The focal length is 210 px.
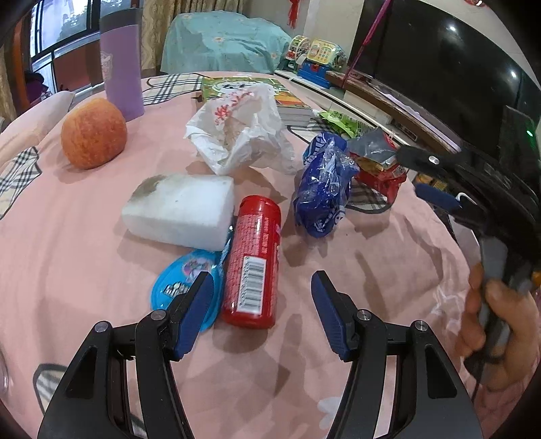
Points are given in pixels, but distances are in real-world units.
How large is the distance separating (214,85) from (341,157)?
0.874 feet

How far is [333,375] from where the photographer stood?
104mm

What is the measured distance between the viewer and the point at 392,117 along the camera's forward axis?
2.705 ft

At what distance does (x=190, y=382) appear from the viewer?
0.092 meters

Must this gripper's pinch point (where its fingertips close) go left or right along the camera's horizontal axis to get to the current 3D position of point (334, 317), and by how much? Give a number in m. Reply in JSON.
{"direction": "right", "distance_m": 0.032}

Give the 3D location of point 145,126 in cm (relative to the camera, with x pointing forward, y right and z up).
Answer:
(24.7, -16.6, 13.8)

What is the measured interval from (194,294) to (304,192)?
104 millimetres

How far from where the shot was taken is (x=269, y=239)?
13.3 centimetres

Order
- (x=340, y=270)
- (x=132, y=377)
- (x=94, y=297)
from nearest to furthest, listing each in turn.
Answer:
(x=132, y=377) < (x=94, y=297) < (x=340, y=270)

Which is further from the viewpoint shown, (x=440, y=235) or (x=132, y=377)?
(x=440, y=235)

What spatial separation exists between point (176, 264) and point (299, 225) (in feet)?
0.321

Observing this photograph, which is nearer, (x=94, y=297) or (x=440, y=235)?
(x=94, y=297)

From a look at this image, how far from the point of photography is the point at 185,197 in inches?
5.31

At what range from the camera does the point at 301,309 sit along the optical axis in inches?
5.20

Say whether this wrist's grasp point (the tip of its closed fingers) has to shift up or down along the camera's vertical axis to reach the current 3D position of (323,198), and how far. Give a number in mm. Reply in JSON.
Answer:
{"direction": "up", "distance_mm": 52}

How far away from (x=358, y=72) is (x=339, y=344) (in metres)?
1.458

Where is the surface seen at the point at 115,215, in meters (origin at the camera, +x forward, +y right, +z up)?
(0.154, -0.129, 0.006)

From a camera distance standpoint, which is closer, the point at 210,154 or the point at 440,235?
the point at 210,154

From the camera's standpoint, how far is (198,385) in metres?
0.092

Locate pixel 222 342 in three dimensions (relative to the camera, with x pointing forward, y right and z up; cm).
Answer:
(11.2, -2.3, -7.4)

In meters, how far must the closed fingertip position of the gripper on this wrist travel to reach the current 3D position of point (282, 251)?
0.035

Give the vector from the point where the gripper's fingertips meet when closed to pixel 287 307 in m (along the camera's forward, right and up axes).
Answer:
(0.002, 0.018, -0.022)

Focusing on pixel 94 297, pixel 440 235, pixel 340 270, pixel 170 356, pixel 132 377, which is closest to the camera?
pixel 170 356

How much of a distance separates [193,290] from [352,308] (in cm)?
7.4

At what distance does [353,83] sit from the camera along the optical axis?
0.904 m

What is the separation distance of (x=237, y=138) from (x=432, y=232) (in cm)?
24.9

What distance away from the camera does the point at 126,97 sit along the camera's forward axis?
8.90 inches
